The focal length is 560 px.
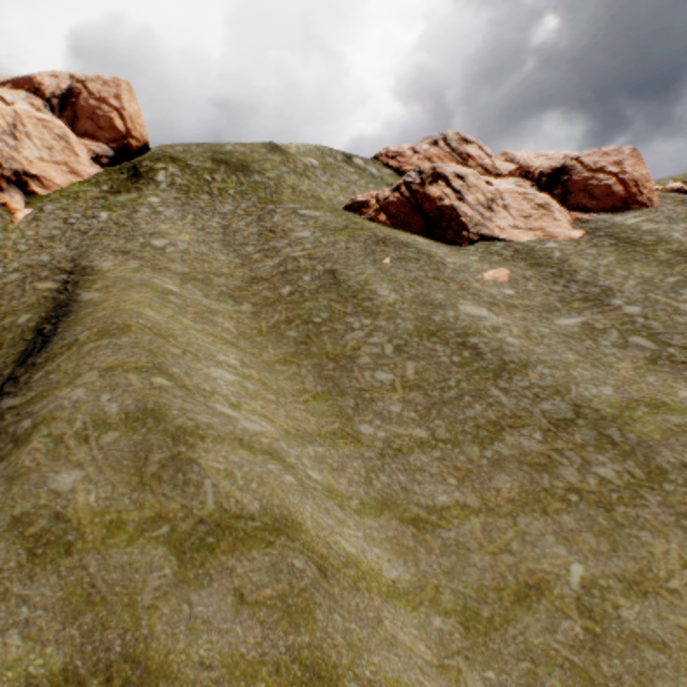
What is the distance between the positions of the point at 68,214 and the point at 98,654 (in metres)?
38.9

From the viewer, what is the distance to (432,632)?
46.1 ft

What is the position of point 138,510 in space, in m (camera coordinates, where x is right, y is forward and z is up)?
(-5.03, 14.09, -4.02)

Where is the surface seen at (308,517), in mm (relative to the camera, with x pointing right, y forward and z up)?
(-906, 15107, -4488)

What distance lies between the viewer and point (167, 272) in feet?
109

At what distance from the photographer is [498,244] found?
40155 mm

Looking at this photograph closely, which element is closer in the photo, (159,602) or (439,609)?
(159,602)

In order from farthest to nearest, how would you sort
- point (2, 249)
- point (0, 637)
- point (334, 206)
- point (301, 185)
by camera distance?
point (301, 185), point (334, 206), point (2, 249), point (0, 637)

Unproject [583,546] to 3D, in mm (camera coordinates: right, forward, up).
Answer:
(7043, 16939, -5868)

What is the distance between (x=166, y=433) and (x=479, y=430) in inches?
452

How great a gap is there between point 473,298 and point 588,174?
22.8m

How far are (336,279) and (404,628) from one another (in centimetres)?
2193

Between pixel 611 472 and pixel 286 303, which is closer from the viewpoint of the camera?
pixel 611 472

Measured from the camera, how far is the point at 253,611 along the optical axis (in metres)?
12.5

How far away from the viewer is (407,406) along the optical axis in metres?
22.8

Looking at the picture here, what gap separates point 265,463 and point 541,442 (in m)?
10.4

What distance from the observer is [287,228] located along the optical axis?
42.0 metres

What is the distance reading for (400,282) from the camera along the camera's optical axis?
32332 mm

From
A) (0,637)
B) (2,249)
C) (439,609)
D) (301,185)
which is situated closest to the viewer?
(0,637)

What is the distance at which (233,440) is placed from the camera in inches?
665

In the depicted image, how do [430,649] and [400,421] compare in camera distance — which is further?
[400,421]

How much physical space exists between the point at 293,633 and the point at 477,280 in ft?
83.7

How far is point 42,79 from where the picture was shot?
50210mm
